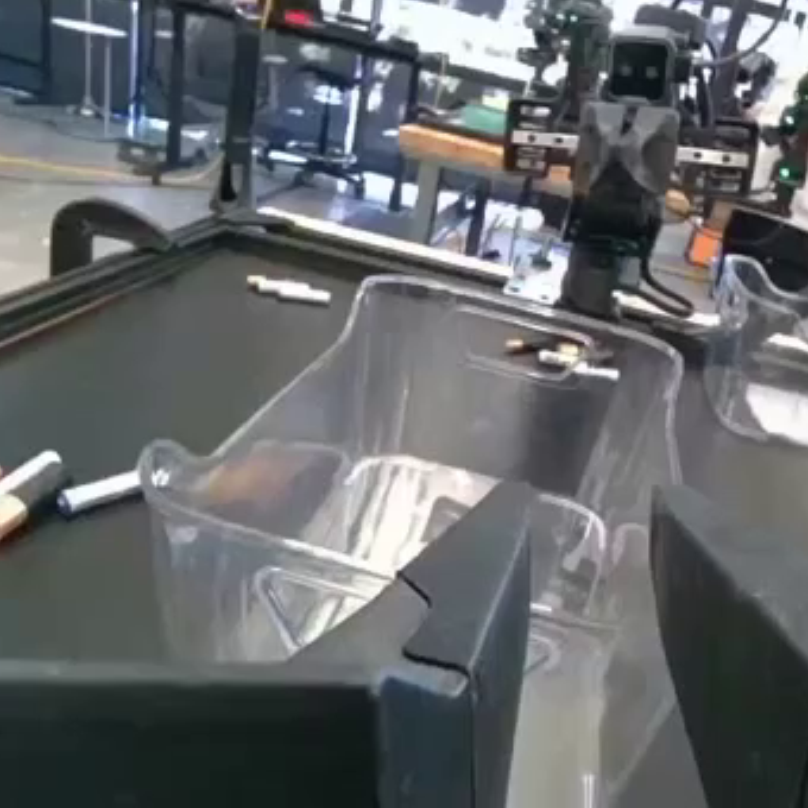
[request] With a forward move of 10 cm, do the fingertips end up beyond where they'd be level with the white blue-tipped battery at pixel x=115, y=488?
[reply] No.
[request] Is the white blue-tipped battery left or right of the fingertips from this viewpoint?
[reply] Left.
